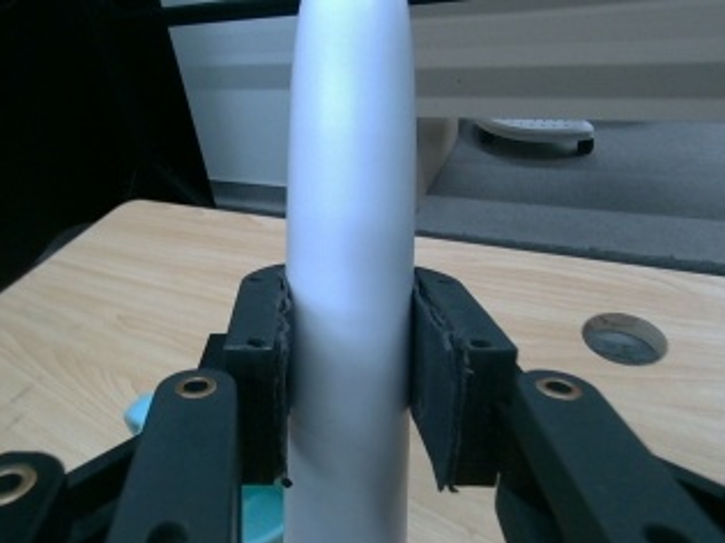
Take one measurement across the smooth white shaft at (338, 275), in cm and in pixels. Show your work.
Real size ~ 2.2 cm
Edges: (288, 275), (410, 276)
Size in pixels = sqrt((410 - 288)**2 + (276 - 275)**2) = 122 px
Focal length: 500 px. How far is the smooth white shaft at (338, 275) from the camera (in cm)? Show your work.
Depth = focal length * real size / size in pixels = 500 * 2.2 / 122 = 9.0 cm
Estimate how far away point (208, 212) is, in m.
0.574
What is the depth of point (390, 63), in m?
0.087
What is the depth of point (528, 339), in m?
0.348
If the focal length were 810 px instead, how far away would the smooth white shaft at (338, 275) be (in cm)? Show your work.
Depth = focal length * real size / size in pixels = 810 * 2.2 / 122 = 14.6 cm
